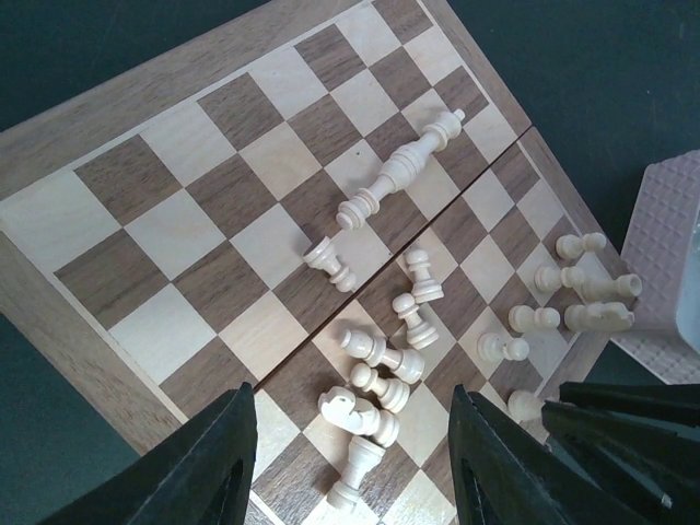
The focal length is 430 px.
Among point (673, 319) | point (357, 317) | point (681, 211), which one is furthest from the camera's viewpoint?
point (681, 211)

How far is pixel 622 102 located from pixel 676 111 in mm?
79

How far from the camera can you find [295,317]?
0.20 metres

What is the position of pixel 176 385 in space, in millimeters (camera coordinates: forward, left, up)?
(176, 72, -50)

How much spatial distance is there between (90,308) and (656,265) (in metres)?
0.35

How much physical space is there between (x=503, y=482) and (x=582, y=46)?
15.97 inches

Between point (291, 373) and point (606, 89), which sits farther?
point (606, 89)

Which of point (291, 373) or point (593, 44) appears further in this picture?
point (593, 44)

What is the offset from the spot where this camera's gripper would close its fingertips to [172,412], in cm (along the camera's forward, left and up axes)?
(7.8, 7.4, -2.7)

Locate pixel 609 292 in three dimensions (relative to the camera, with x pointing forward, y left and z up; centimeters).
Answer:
(26.6, -16.1, -1.7)

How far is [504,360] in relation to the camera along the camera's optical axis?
0.25 meters

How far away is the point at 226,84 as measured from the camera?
205 millimetres

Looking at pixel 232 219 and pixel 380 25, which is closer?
pixel 232 219

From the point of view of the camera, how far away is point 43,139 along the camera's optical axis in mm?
171

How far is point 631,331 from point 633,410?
0.13 meters

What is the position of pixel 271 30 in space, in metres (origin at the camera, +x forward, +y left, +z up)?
(0.219, 0.041, 0.121)

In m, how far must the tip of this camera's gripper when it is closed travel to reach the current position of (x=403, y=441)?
0.13

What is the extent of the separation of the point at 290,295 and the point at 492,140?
0.16 m

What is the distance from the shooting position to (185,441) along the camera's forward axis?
66 millimetres

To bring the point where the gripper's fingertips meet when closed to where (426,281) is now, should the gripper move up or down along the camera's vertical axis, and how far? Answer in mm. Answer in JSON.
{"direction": "up", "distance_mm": 25}

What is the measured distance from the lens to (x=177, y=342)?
0.587ft

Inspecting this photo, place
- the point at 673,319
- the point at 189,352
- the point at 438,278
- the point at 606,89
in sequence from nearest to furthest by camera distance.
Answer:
the point at 189,352 < the point at 438,278 < the point at 673,319 < the point at 606,89

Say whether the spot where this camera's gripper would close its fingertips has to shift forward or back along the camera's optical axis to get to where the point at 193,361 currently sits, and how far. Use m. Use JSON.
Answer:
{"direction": "forward", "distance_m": 0.085}

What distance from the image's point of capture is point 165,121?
19.1 cm

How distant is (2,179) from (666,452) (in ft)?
0.88

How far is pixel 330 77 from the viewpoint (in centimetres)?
22.8

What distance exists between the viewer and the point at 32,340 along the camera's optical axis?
0.16 metres
